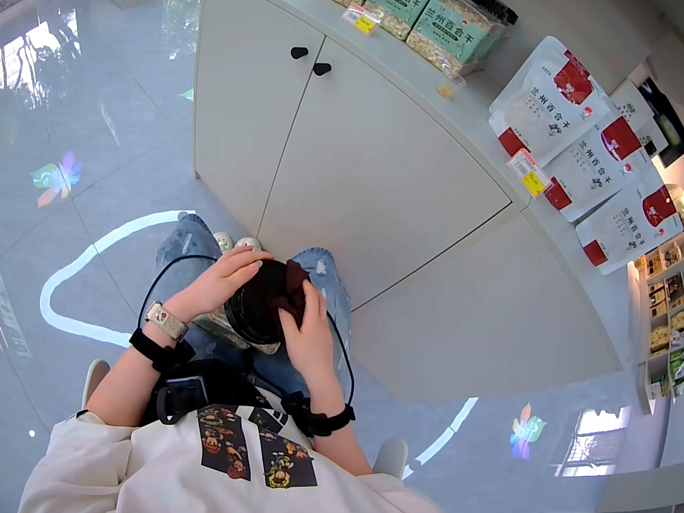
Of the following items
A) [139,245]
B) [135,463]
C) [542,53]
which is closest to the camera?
[135,463]

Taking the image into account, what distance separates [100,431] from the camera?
0.200 metres

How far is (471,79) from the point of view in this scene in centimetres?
54.5

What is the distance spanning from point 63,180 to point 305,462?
131.7 centimetres

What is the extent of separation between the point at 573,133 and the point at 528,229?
0.581 ft

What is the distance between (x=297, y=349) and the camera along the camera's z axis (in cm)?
37.7

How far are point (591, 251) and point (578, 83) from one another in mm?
288

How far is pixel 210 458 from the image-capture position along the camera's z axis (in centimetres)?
20.3

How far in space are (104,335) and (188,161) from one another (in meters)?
0.783

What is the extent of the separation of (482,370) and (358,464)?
1.621 ft

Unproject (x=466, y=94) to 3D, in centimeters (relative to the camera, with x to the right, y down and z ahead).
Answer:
(23.2, -29.5, 47.9)

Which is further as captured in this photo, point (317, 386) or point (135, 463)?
point (317, 386)

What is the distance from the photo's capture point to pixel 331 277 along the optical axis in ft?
2.129

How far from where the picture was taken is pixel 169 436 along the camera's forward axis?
0.766 ft

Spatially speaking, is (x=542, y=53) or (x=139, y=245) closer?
(x=542, y=53)

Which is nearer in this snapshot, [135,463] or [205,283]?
[135,463]

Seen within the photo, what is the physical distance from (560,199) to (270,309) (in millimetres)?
496

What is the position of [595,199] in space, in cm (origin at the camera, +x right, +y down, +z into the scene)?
(42.9, -9.3, 38.3)

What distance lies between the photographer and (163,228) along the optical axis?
0.978 metres

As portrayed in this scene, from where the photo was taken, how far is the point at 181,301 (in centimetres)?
33.5

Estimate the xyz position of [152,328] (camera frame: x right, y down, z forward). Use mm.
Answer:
(-221, 86, 308)

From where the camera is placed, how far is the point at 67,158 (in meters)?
0.881

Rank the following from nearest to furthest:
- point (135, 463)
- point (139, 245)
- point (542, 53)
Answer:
point (135, 463)
point (542, 53)
point (139, 245)
